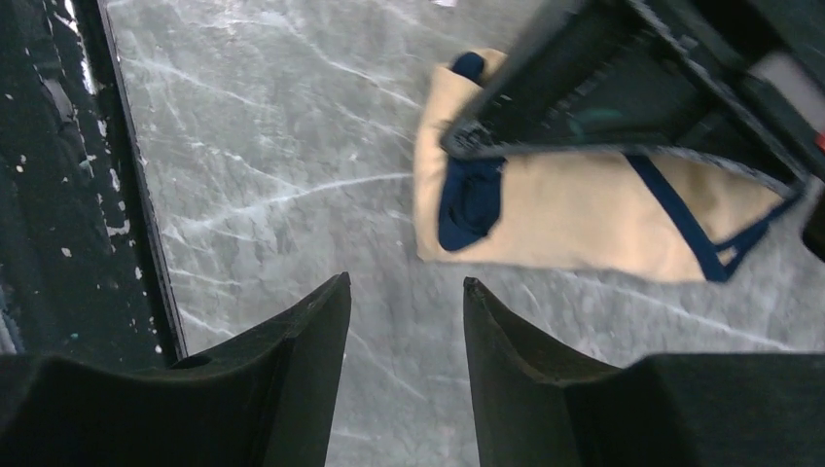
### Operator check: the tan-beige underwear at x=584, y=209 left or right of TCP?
Right

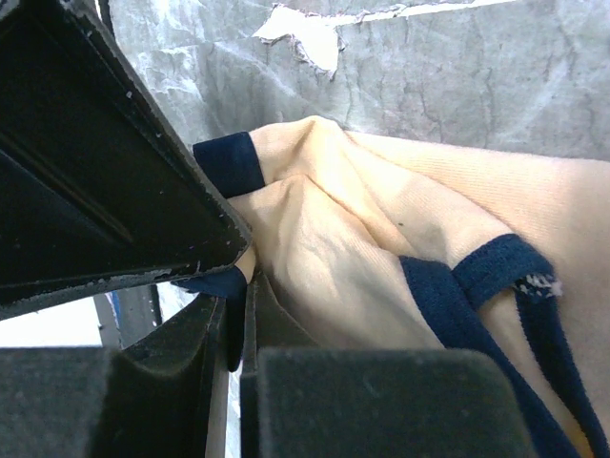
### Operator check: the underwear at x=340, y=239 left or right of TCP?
Right

